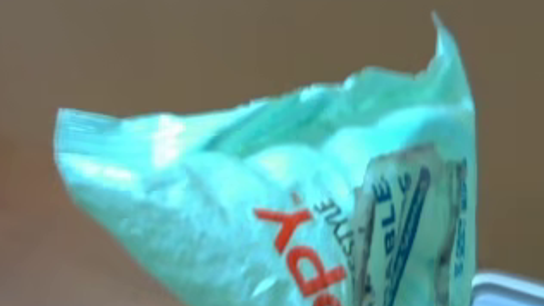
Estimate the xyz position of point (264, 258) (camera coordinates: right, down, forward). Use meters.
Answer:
(-0.001, 0.014, 0.075)

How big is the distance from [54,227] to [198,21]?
0.276 m

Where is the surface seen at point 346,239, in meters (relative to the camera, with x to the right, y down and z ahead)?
(0.011, 0.012, 0.078)

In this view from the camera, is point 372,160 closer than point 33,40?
Yes

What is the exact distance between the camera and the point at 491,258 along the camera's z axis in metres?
0.359

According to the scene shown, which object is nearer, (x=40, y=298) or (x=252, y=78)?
(x=252, y=78)

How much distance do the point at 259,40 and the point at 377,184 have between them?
0.959ft

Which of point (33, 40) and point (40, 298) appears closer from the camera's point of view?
point (40, 298)

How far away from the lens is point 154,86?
45.9 centimetres

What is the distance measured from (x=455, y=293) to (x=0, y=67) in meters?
0.571

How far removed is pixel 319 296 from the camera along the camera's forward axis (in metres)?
0.074

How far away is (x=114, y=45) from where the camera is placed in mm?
455

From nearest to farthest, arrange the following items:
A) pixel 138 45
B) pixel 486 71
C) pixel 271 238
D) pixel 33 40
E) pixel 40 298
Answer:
pixel 271 238
pixel 486 71
pixel 138 45
pixel 40 298
pixel 33 40

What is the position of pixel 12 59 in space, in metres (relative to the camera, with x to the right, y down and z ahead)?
(-0.238, -0.087, 0.556)

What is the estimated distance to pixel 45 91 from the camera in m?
0.561

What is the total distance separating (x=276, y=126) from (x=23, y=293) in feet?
1.523

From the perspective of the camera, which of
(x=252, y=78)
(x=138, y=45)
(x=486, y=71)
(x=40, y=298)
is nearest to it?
(x=486, y=71)

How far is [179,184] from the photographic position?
0.258 feet

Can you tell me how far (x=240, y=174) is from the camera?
0.081 m

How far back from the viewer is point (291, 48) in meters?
0.352

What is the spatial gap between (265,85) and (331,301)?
0.318 metres

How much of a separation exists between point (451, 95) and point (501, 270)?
29.2 centimetres

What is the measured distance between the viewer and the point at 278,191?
0.079 meters
